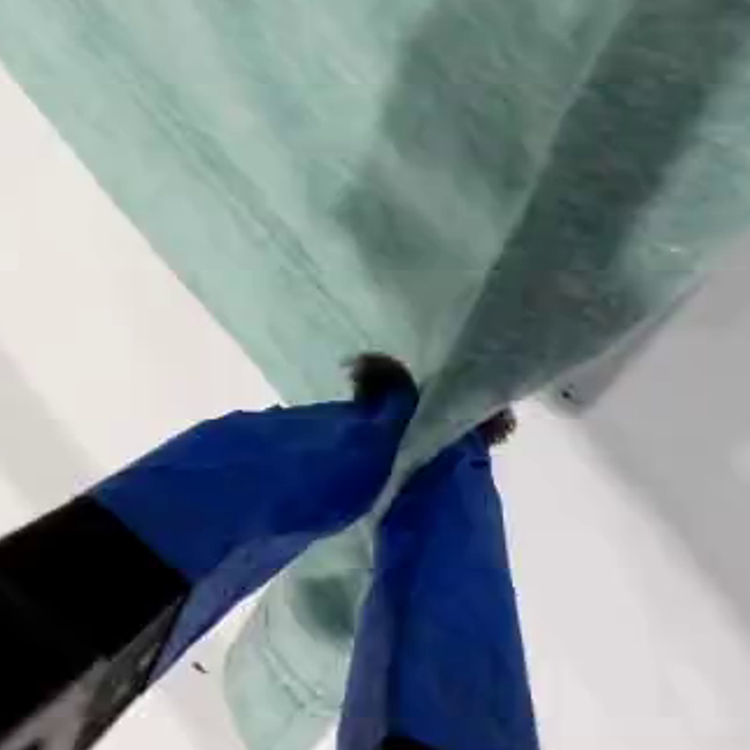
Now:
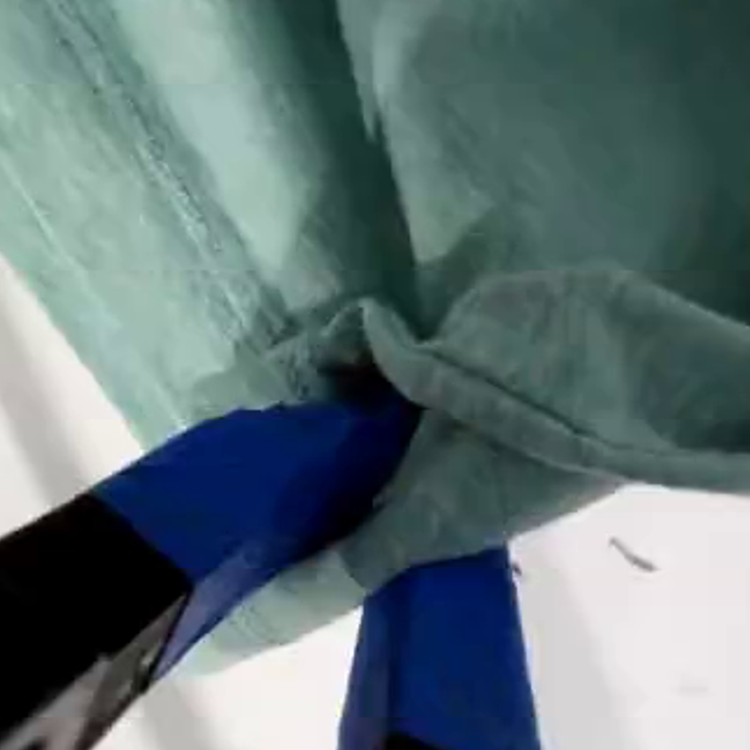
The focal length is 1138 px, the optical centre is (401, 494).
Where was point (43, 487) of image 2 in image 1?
out of view
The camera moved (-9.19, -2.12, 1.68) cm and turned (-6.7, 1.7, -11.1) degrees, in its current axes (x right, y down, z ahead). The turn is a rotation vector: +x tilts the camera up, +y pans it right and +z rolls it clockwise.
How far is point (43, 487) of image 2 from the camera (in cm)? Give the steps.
Match in image 1: out of view, so can't triangulate
Depth ≈ 40.2 cm
